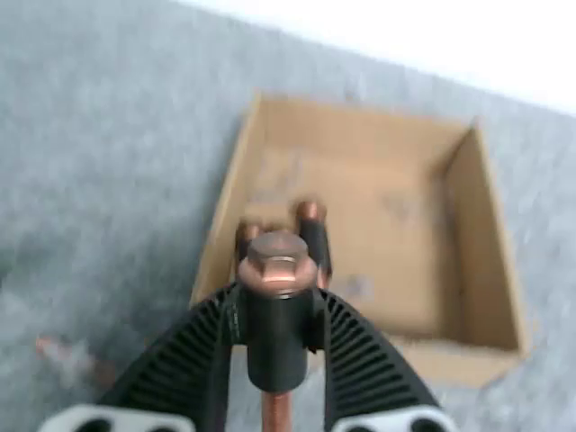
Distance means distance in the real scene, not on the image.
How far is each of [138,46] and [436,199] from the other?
310mm

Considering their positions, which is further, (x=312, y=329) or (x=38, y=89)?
(x=38, y=89)

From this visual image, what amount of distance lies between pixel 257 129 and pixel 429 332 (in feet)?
0.552

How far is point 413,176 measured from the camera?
0.309 meters

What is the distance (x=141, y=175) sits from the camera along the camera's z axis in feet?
0.962

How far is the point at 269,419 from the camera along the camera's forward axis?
13.2cm

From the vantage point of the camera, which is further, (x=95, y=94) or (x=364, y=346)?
(x=95, y=94)

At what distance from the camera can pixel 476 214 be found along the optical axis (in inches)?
9.93

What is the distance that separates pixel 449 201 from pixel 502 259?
88 millimetres

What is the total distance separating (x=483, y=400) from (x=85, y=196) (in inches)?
10.87

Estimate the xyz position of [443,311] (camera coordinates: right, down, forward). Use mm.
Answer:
(87, 58, 246)

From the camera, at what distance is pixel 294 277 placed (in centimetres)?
10.5

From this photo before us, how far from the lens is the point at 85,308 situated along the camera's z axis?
0.231 meters

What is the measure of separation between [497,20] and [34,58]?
41.1 cm

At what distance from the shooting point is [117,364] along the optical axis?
0.214 metres

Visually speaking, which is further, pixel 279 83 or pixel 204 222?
pixel 279 83

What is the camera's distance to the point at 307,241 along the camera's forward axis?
0.820 feet

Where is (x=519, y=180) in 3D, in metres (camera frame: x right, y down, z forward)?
(0.174, -0.028, 0.321)

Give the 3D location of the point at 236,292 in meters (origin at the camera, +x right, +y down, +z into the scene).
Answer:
(-0.017, 0.021, 0.113)

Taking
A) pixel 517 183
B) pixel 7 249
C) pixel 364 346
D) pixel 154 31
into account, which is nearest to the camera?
pixel 364 346

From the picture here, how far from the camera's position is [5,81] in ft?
1.132

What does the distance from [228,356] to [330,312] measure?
2.9cm

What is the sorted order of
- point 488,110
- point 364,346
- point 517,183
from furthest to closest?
point 488,110
point 517,183
point 364,346
